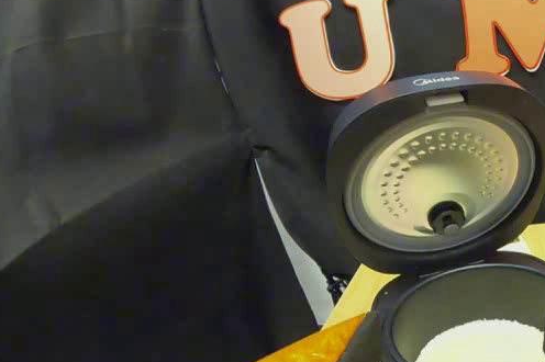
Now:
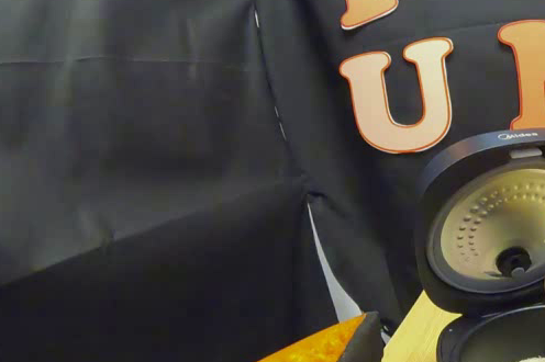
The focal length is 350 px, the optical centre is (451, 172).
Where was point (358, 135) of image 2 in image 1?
[301, 84]
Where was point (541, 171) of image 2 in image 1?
[467, 118]
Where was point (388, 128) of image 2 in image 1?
[330, 75]
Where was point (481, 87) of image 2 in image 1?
[425, 29]
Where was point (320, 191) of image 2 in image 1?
[266, 144]
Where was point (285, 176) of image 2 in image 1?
[229, 132]
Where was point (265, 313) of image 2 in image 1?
[219, 277]
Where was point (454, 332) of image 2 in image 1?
[388, 297]
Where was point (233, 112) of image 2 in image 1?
[173, 73]
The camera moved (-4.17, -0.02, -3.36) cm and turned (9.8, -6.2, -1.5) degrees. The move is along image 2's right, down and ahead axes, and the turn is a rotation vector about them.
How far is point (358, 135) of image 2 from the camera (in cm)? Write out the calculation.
In image 1: (301, 84)
Lens distortion: too large to triangulate
Depth ≈ 97.7 cm
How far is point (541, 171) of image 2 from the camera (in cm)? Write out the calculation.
In image 1: (467, 118)
Lens distortion: too large to triangulate
Depth ≈ 34.6 cm
